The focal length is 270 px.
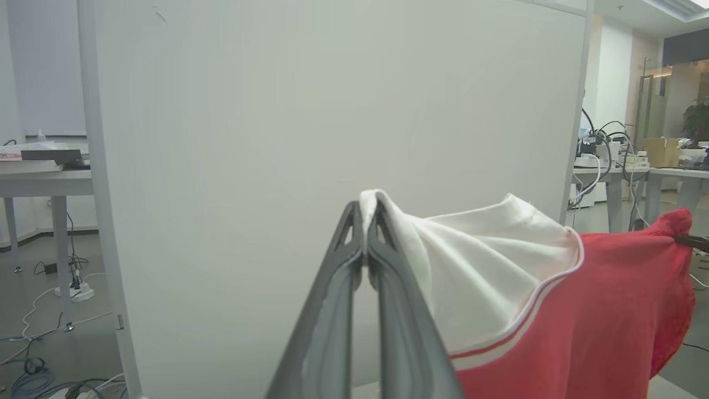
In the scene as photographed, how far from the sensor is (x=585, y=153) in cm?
112.6

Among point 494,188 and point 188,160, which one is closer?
point 188,160

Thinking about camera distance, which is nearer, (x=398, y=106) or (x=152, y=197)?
(x=152, y=197)

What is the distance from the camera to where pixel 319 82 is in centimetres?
57.6

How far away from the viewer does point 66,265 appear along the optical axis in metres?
1.167

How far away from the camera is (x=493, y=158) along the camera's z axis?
0.726 metres

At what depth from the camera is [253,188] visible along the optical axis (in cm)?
57.5

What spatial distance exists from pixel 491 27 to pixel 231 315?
36.55 inches

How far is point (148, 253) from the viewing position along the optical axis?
54.3 cm

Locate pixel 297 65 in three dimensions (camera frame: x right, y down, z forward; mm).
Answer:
(-116, -259, 559)

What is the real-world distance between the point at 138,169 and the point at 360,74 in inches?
19.25

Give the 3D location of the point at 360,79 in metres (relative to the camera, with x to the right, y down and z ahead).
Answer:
(0.016, -0.245, 0.598)

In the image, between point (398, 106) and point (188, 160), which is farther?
point (398, 106)

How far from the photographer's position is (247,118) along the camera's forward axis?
550 mm

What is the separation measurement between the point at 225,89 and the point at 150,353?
0.596 m

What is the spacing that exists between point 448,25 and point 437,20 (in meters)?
0.030

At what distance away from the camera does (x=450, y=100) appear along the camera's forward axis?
664 millimetres
